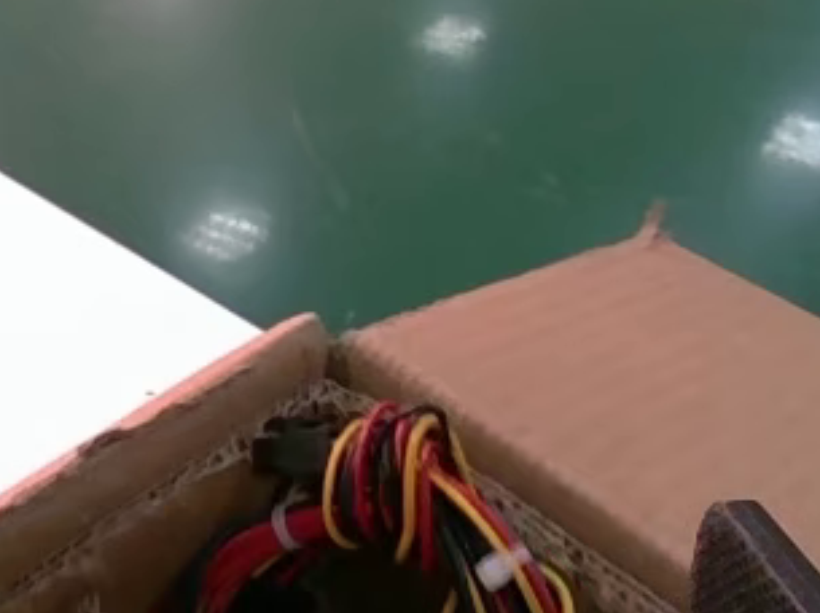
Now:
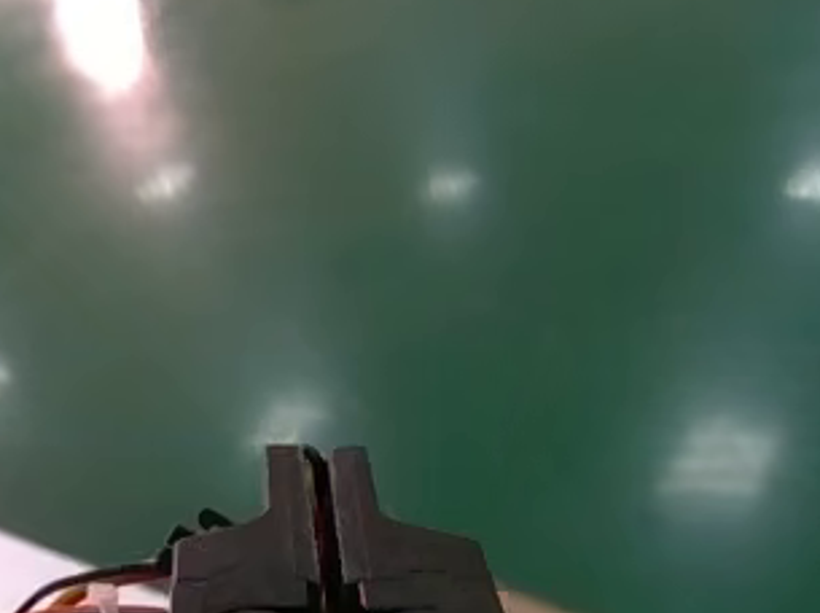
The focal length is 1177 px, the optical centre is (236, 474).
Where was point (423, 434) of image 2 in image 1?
[394, 238]
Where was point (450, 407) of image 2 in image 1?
[427, 219]
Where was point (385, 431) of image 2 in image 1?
[356, 226]
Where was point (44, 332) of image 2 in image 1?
[23, 33]
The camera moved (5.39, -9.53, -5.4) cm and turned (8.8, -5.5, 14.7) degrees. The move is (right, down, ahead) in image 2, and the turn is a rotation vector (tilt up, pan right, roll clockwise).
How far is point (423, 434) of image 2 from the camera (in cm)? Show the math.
In image 1: (394, 238)
Lens distortion: small
With the camera's turn undone = (394, 238) rotated by (-8.8, 5.5, -14.7) degrees = (463, 372)
Disparity in y = 372 - 434 = -62 px
Pixels from centre = 372 - 474 = -102 px
Depth = (focal length · move down - pixels from centre · move ahead) / disparity = (1177 · (-9.53) - (-102) · (-5.4)) / (-62) = (-11216.81 - 550.8) / (-62) = -11767.61 / (-62) = 189.8 cm
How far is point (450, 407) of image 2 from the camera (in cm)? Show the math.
In image 1: (427, 219)
Lens distortion: small
With the camera's turn undone = (427, 219) rotated by (-8.8, 5.5, -14.7) degrees = (490, 345)
Disparity in y = 345 - 407 = -62 px
Pixels from centre = 345 - 474 = -129 px
Depth = (focal length · move down - pixels from centre · move ahead) / disparity = (1177 · (-9.53) - (-129) · (-5.4)) / (-62) = (-11216.81 - 696.6) / (-62) = -11913.41 / (-62) = 192.2 cm
